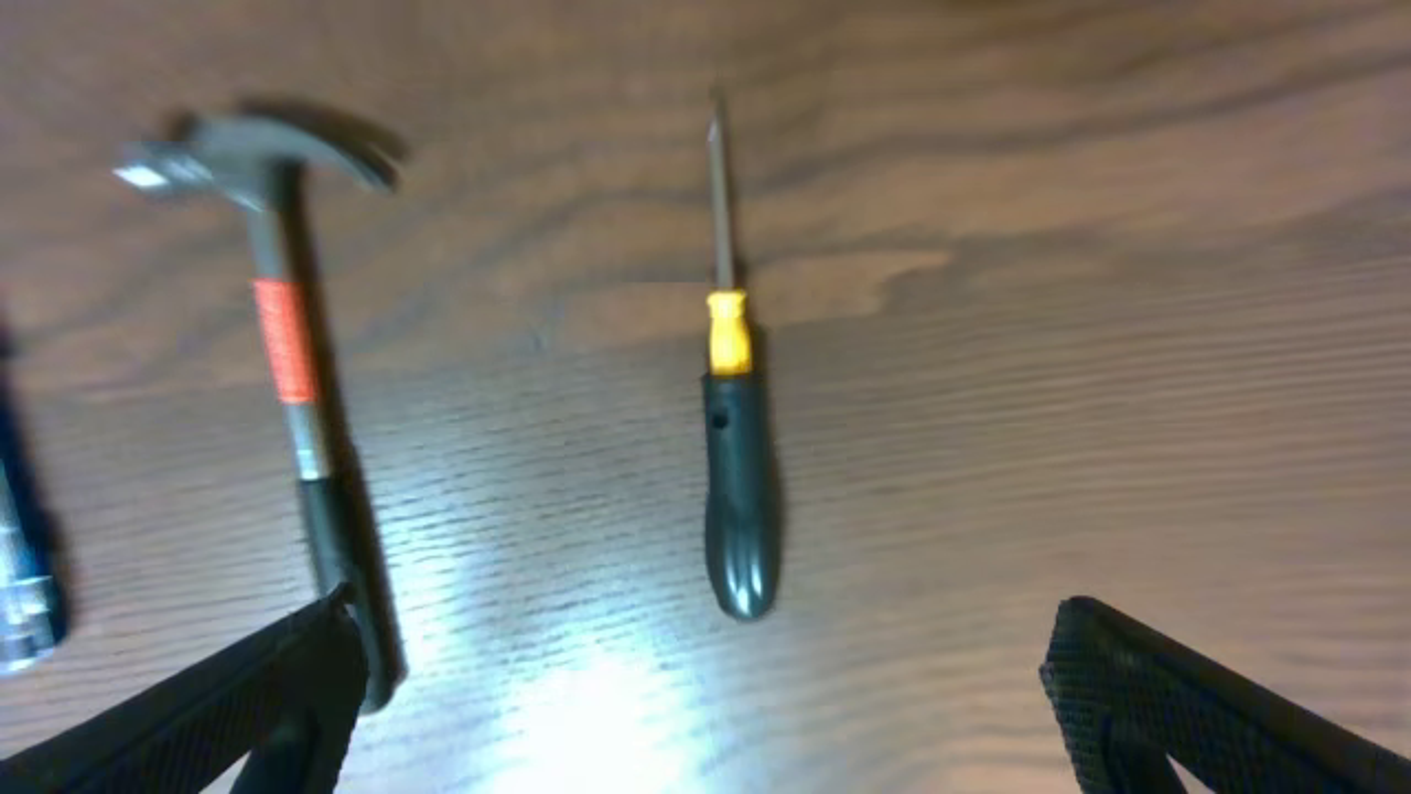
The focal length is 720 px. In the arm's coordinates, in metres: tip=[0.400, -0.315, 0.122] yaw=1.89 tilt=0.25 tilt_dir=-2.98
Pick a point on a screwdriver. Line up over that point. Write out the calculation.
Screwdriver: pixel (741, 499)
Going straight down, the gripper lands at: (683, 430)
Error right in the picture ≈ 0.017 m
Error up in the picture ≈ -0.016 m
Picture right, in the arm's axes = (cos(yaw), sin(yaw)) = (cos(1.89), sin(1.89)) = (-0.314, 0.949)
Picture up, in the arm's axes = (-sin(yaw), cos(yaw)) = (-0.949, -0.314)
Move = error right × picture right + error up × picture up = 0.017 × (-0.314, 0.949) + (-0.016) × (-0.949, -0.314) = (0.010, 0.021) m
Goal = tip + move = (0.400, -0.315) + (0.010, 0.021) = (0.410, -0.294) m
Length of the move = √(0.010² + 0.021²) = 0.023 m
Lined up before the move (within 0.02 m)? 0.023 ≥ 0.02, so no
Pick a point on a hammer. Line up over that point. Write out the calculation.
Hammer: pixel (237, 155)
Going straight down, the gripper lands at: (683, 430)
Error right in the picture ≈ -0.123 m
Error up in the picture ≈ 0.080 m
Picture right, in the arm's axes = (cos(yaw), sin(yaw)) = (cos(1.89), sin(1.89)) = (-0.314, 0.949)
Picture up, in the arm's axes = (-sin(yaw), cos(yaw)) = (-0.949, -0.314)
Move = error right × picture right + error up × picture up = -0.123 × (-0.314, 0.949) + 0.080 × (-0.949, -0.314) = (-0.037, -0.142) m
Goal = tip + move = (0.400, -0.315) + (-0.037, -0.142) = (0.363, -0.457) m
Length of the move = √((-0.037)² + (-0.142)²) = 0.147 m
Lined up before the move (within 0.02 m)? 0.147 ≥ 0.02, so no
